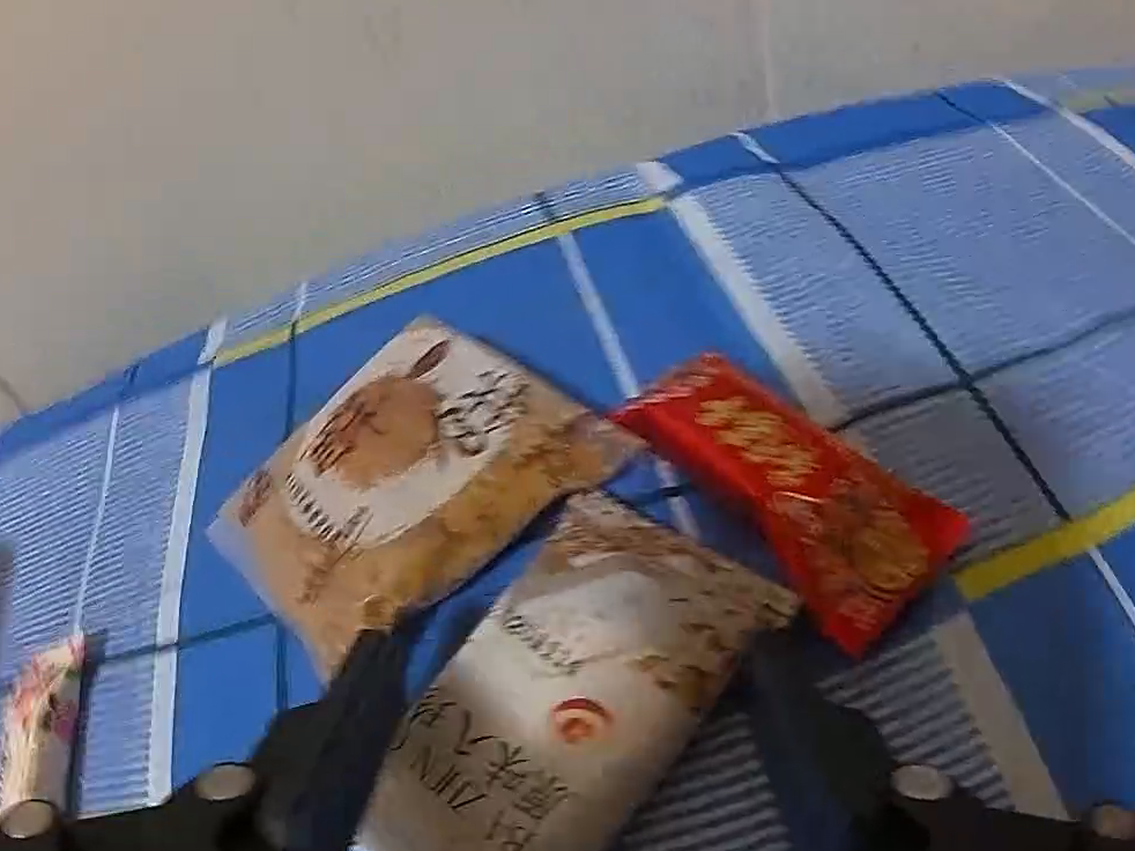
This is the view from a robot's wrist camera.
A bar sliding in from the right side of the image would reach which one last, the red candy at (859,540) or the white snack packet at (43,702)?
A. the white snack packet
B. the red candy
Answer: A
Suppose the camera were aimed squarely at the red candy at (859,540). Which way, right or left, should it pan to center the tan cake packet at (442,445)?
A. right
B. left
Answer: B
If y grows downward from the top of the photo, does the white snack packet at (43,702) have a bigger y than the tan cake packet at (442,445)?
A. yes
B. no
Answer: A
If the tan cake packet at (442,445) were nudged slightly to the right in the image, would the gap between it and the white snack packet at (43,702) in the photo shrink?
A. no
B. yes
Answer: A
